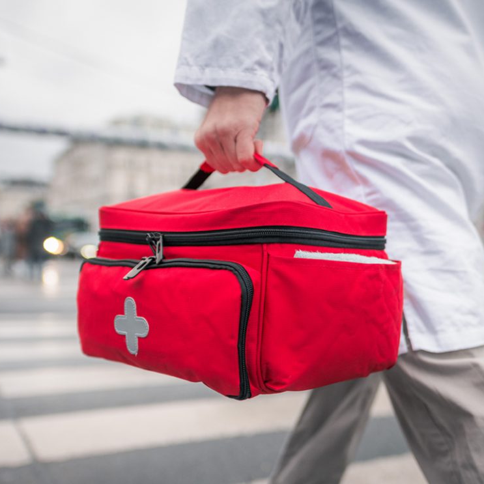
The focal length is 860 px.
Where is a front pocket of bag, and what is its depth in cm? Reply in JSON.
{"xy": [170, 319], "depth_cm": 92.7}
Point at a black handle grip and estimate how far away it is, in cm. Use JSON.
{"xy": [264, 163], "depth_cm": 94.0}
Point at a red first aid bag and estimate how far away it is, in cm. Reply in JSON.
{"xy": [244, 288], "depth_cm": 87.5}
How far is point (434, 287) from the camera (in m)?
0.952
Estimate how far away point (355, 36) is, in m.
0.967
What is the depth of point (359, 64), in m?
0.966
